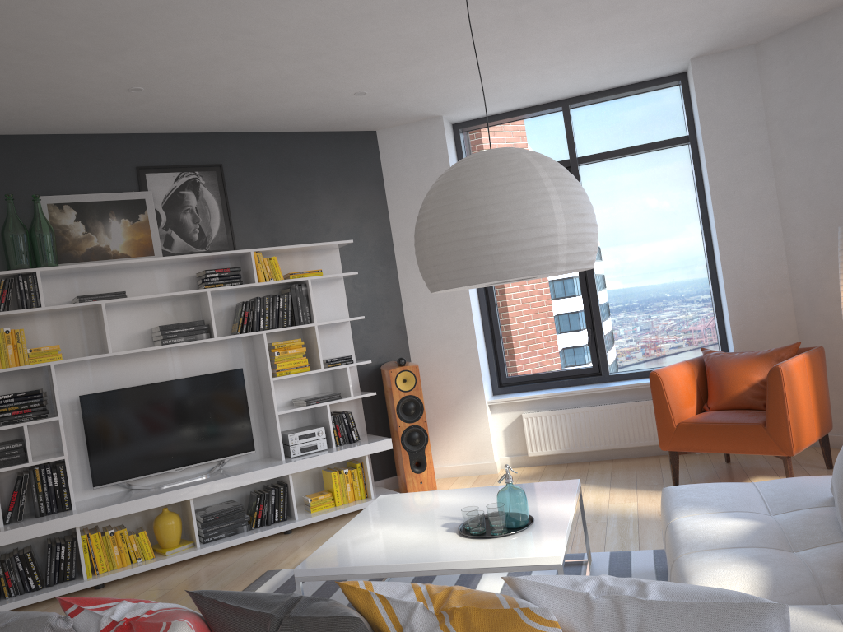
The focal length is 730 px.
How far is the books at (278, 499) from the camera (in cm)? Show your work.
Opposite edges: (276, 482), (280, 521)
True span ≈ 28.4 cm
Span in pixels = √((280 - 276)² + (521 - 482)²) = 39 px
Depth = focal length · true span / span in pixels = 730 · 28.4 / 39 = 531.6 cm
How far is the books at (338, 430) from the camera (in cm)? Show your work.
Opposite edges: (333, 411), (343, 445)
True span ≈ 27.0 cm
Span in pixels = √((343 - 333)² + (445 - 411)²) = 35 px
Depth = focal length · true span / span in pixels = 730 · 27.0 / 35 = 563.1 cm
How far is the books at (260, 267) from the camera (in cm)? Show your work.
Opposite edges: (257, 251), (262, 282)
True span ≈ 22.8 cm
Span in pixels = √((262 - 257)² + (282 - 251)²) = 31 px
Depth = focal length · true span / span in pixels = 730 · 22.8 / 31 = 536.9 cm
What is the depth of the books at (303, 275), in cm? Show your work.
Opposite edges: (283, 277), (322, 272)
True span ≈ 30.2 cm
Span in pixels = √((322 - 283)² + (277 - 272)²) = 39 px
Depth = focal length · true span / span in pixels = 730 · 30.2 / 39 = 565.3 cm
